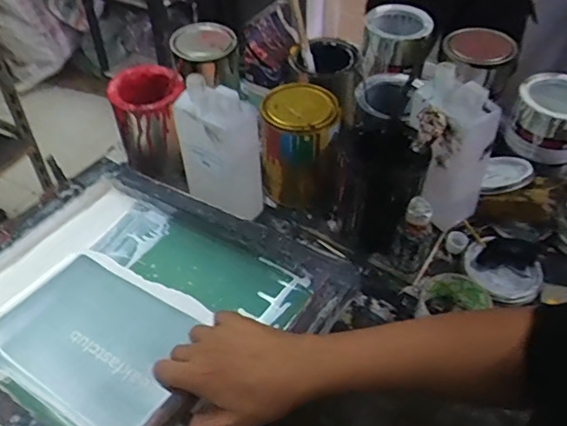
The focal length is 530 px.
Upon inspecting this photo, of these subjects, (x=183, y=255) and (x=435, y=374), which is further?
(x=183, y=255)

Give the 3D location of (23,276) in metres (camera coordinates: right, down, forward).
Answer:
(-0.344, 0.083, 0.706)

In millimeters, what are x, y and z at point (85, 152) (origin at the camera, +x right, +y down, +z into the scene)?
(-845, -258, 2280)

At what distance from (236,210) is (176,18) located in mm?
1496

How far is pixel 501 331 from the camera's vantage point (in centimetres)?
46.9

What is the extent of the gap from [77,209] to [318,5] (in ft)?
5.742

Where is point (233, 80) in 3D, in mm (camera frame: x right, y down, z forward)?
(-84, -221, 889)

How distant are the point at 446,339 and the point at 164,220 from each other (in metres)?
0.436

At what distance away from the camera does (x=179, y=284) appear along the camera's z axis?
676 mm

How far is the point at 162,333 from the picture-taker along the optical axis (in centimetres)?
62.9

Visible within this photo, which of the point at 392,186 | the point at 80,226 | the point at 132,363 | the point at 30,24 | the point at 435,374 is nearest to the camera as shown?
the point at 435,374

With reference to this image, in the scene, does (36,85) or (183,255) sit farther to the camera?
(36,85)

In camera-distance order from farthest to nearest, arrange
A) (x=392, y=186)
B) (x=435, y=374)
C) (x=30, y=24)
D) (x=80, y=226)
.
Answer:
(x=30, y=24)
(x=80, y=226)
(x=392, y=186)
(x=435, y=374)

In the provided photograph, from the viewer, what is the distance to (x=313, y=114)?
0.719 metres

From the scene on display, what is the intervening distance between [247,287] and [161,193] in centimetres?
21.1

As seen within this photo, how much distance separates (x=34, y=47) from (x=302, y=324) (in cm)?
226.3

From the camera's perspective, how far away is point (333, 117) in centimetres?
72.0

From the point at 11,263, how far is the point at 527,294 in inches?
26.97

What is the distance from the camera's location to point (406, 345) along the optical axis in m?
0.473

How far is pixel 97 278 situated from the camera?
0.699 m

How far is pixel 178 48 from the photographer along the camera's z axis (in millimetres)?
859

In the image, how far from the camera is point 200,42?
865 mm

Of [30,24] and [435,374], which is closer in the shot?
[435,374]
